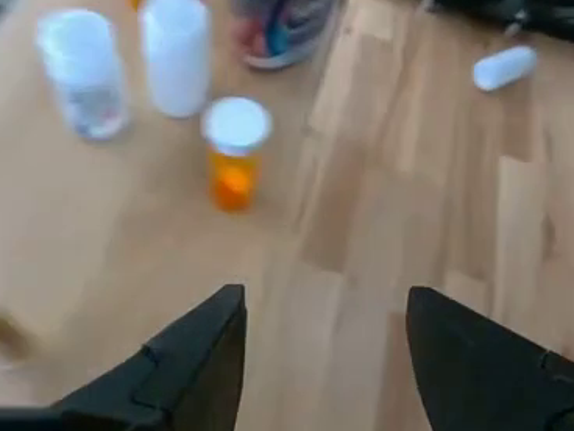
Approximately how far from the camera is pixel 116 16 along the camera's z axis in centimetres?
32.2

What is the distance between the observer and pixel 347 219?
447 millimetres

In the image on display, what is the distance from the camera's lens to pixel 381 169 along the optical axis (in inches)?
18.87

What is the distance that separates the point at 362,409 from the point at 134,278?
0.215m

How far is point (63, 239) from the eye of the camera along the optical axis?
245mm

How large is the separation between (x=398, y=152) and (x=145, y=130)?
281 millimetres

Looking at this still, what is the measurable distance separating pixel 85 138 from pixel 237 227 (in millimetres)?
97

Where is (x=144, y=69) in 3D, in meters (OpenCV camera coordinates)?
(-0.085, -0.087, 0.302)

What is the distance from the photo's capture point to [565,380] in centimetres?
6.6

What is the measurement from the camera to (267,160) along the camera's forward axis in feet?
0.938

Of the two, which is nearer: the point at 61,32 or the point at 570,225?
the point at 61,32

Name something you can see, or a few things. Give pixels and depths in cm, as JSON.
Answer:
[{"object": "orange bottle", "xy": [236, 152], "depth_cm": 21.8}, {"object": "blue bottle", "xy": [287, 2], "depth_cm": 27.0}]

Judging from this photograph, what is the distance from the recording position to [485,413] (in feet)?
0.245

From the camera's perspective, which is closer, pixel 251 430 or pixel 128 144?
pixel 128 144

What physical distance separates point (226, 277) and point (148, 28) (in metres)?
0.126

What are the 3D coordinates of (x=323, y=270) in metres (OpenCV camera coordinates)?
(0.030, 0.046, 0.421)

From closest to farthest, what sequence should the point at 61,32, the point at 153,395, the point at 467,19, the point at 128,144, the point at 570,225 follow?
the point at 153,395
the point at 61,32
the point at 128,144
the point at 570,225
the point at 467,19

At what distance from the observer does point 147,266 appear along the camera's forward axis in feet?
0.806
